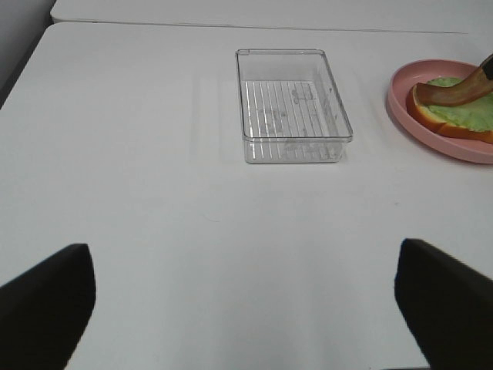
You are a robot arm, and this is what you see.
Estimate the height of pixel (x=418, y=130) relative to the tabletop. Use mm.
Relative to the tabletop, the height of pixel (x=418, y=130) is 23 millimeters.
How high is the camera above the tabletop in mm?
The lens's height over the tabletop is 350 millimeters.
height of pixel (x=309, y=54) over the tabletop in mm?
Pixel (x=309, y=54) is 42 millimeters above the tabletop.
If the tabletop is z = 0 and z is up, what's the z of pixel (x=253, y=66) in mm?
Pixel (x=253, y=66) is 21 millimeters above the tabletop.
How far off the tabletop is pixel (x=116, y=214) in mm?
Measured up from the tabletop, pixel (x=116, y=214) is at 0 millimeters.
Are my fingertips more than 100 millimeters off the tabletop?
yes
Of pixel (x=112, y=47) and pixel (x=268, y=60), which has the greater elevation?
The one that's higher is pixel (x=268, y=60).
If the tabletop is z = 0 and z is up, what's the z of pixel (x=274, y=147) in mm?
Pixel (x=274, y=147) is 25 millimeters above the tabletop.
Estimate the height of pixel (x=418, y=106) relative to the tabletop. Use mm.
Pixel (x=418, y=106) is 30 millimeters above the tabletop.
